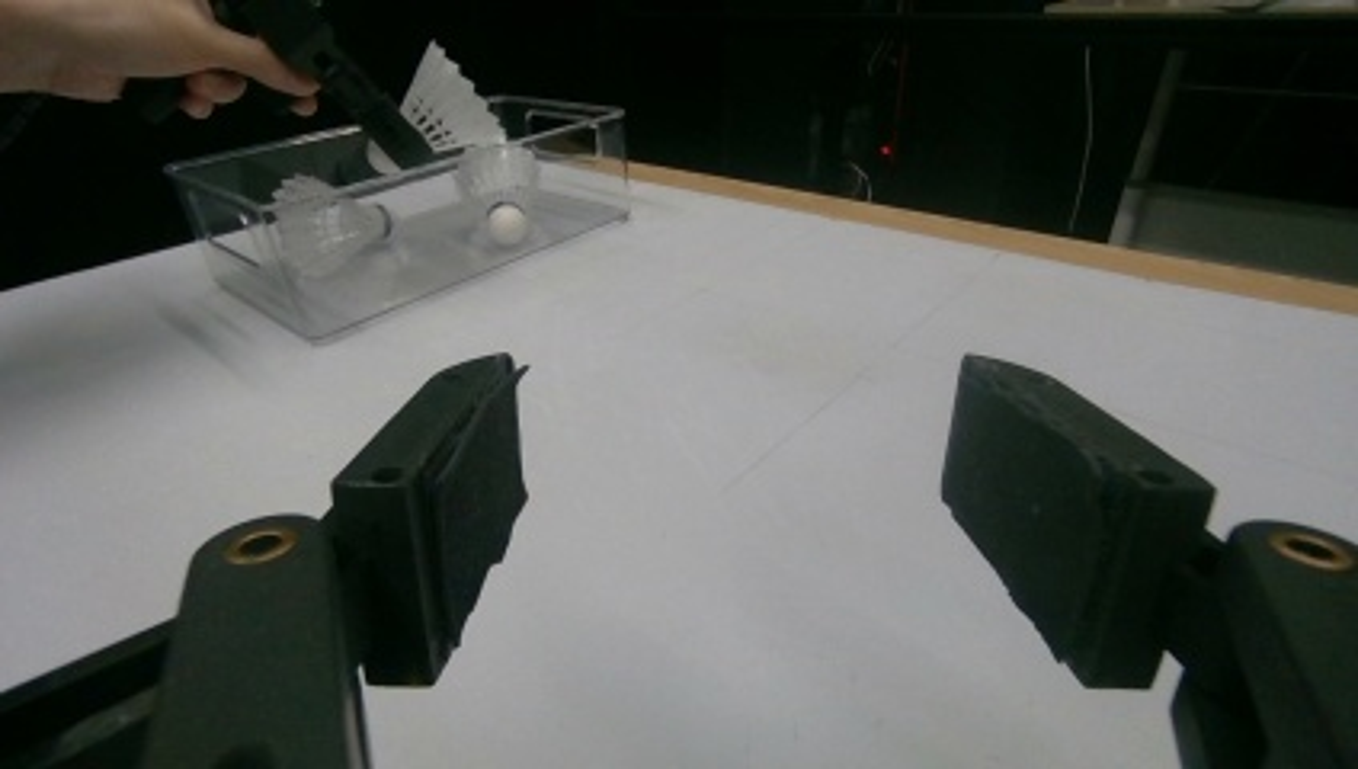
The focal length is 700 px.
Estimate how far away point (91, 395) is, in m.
0.34
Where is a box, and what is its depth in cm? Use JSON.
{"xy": [257, 280], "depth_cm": 38.9}
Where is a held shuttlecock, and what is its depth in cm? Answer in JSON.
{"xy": [443, 94], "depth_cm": 43.3}
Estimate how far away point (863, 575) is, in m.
0.22
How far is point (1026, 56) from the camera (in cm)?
149.0
